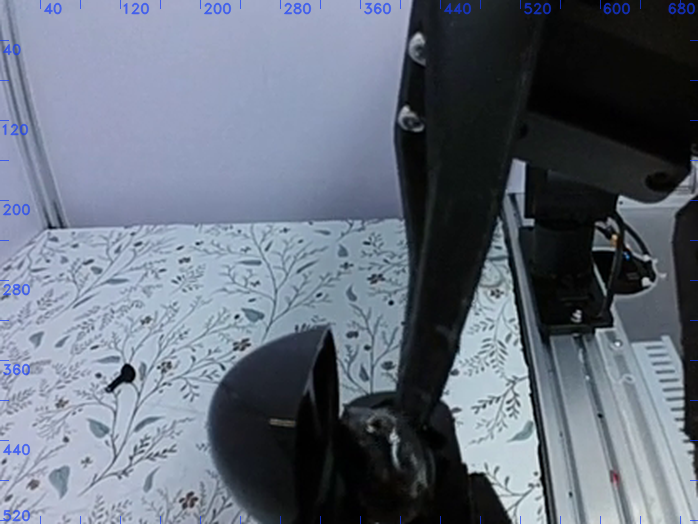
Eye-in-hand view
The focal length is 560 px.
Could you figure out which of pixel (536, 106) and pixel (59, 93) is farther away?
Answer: pixel (59, 93)
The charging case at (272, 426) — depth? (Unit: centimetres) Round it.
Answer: 7
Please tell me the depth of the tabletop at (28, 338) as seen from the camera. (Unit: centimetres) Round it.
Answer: 55
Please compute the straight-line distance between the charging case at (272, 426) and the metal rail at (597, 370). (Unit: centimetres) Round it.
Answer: 41
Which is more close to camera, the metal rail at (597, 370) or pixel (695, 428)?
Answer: pixel (695, 428)
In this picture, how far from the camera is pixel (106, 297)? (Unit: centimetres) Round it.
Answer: 61
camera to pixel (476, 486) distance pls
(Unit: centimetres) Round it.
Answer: 8
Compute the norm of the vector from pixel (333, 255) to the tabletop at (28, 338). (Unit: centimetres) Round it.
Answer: 37
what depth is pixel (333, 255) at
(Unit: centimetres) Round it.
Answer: 65
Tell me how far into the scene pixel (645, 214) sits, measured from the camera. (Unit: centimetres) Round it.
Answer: 63
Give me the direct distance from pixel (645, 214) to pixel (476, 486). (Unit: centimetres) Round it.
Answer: 66
